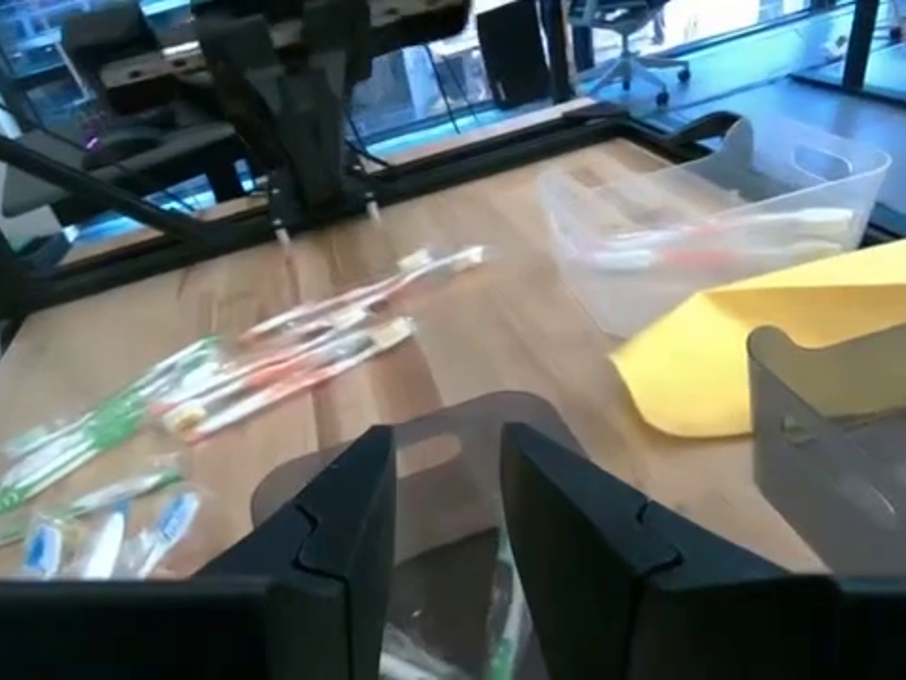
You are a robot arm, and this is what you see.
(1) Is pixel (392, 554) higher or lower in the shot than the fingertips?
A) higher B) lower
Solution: B) lower
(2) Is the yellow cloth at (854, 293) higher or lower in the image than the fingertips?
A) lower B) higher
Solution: B) higher
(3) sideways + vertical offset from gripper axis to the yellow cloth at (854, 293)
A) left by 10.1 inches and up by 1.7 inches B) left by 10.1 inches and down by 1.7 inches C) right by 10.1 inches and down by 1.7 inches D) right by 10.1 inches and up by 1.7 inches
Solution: C) right by 10.1 inches and down by 1.7 inches
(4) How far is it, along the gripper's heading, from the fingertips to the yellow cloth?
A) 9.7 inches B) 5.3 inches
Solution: A) 9.7 inches
